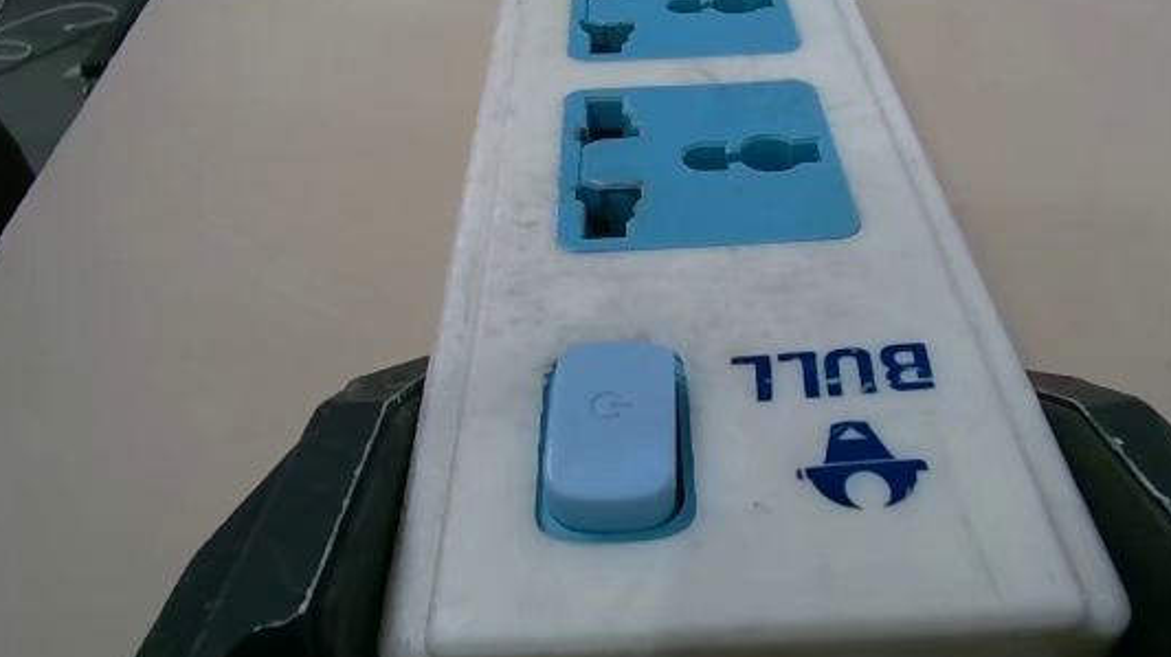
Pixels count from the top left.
1. How far should the jaws open to grab the pale blue switch in centimetres? Format: JSON
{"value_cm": 1.1}
2. What's your best estimate of how long the pale blue switch is in centimetres? Format: JSON
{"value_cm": 1.6}
3. Depth estimate for the pale blue switch, please. Report lengths in centimetres. Format: JSON
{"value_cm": 6.8}
